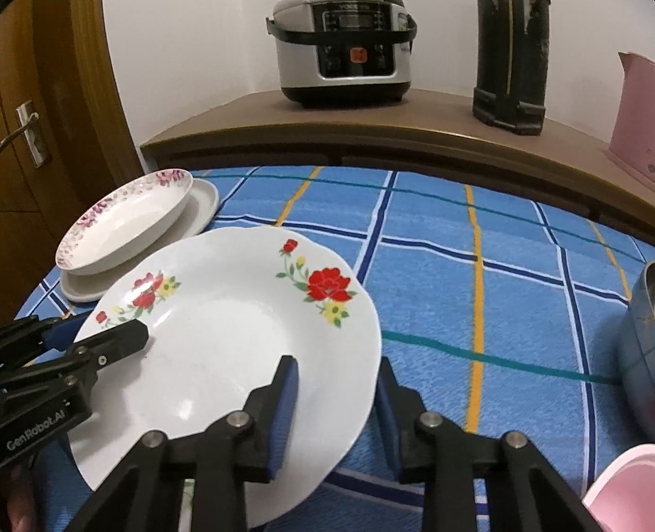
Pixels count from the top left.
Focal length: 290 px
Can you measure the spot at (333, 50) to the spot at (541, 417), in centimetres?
42.6 cm

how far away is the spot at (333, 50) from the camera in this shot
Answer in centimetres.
30.3 cm

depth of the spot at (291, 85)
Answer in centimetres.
36.5 cm

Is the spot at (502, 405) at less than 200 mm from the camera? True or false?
true

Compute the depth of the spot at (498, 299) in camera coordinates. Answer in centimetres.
16.0 cm

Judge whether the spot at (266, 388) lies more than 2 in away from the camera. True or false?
true

